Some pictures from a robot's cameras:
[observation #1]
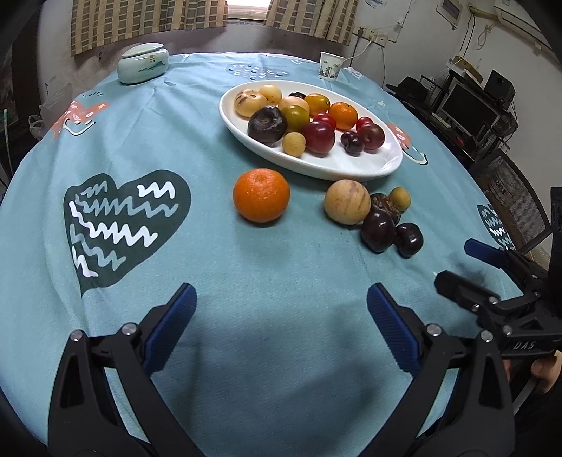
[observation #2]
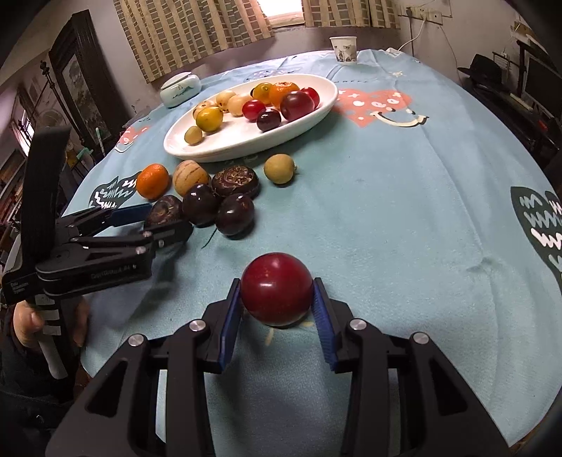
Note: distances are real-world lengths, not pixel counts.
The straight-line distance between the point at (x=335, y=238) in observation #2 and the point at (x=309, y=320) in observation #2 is 2.3 inches.
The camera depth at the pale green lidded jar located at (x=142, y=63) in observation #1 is 12.0 inches.
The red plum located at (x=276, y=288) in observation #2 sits 3.9 inches from the camera.
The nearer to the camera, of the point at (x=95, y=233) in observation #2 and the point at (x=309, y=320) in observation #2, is the point at (x=309, y=320) in observation #2.
